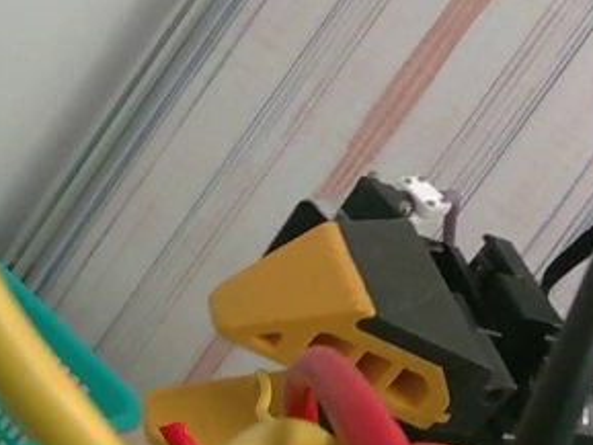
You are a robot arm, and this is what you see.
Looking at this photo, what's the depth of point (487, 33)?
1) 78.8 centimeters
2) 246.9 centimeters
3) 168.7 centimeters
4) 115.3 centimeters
1
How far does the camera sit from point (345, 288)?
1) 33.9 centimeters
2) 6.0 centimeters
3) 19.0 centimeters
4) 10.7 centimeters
3
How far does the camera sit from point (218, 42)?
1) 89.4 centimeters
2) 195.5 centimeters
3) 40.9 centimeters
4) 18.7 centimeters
1
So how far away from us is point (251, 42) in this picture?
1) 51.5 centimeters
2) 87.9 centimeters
2
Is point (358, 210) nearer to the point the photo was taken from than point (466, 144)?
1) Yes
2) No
1
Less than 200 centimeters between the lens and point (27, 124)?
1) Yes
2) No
1
